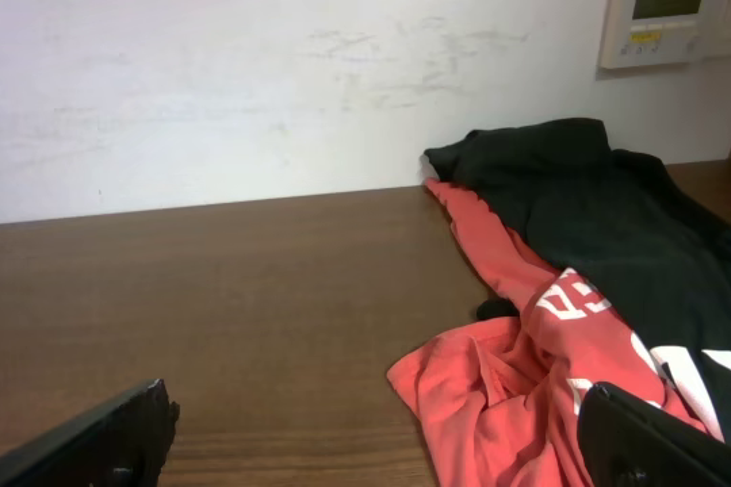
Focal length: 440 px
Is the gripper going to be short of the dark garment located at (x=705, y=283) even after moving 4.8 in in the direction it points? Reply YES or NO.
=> YES
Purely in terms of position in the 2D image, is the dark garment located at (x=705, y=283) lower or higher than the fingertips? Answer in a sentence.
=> In the 2D image, the dark garment located at (x=705, y=283) appears higher than the fingertips.
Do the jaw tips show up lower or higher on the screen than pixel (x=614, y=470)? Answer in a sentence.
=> The jaw tips are higher in the camera image.
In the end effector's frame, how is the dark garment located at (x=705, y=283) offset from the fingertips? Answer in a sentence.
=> The fingertips will meet the dark garment located at (x=705, y=283) after a gripper-frame move of 9.4 in to the right, 3.4 in down and 8.1 in forward.
